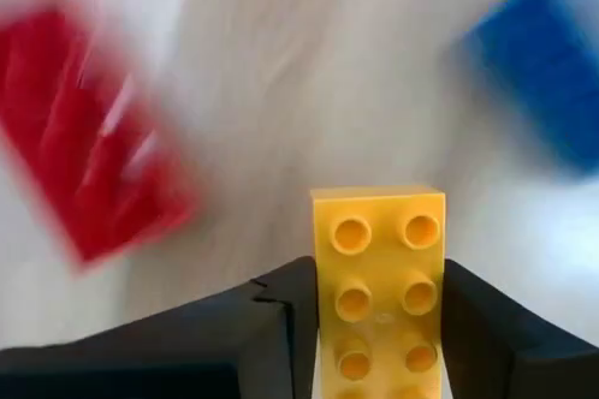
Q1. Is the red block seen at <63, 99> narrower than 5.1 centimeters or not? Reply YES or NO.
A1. YES

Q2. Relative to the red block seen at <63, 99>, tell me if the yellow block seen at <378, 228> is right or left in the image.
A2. right

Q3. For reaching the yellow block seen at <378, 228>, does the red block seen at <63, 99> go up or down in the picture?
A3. down

